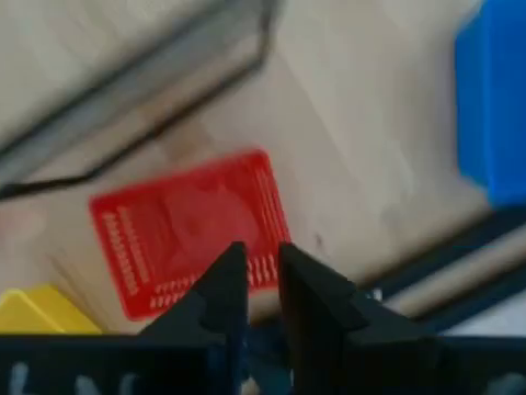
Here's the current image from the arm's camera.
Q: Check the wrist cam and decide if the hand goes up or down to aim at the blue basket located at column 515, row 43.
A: up
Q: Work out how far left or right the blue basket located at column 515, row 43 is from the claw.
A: 9.1 in right
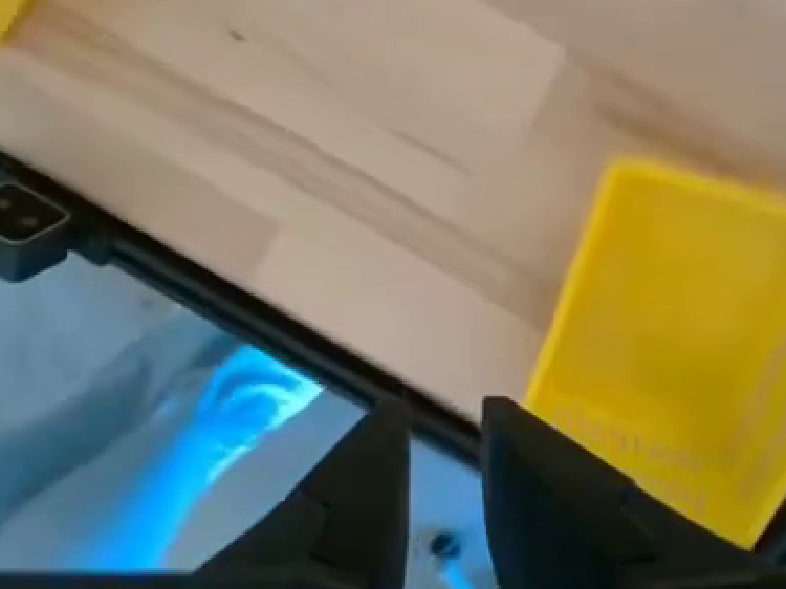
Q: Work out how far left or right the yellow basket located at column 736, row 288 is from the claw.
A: 5.8 in right
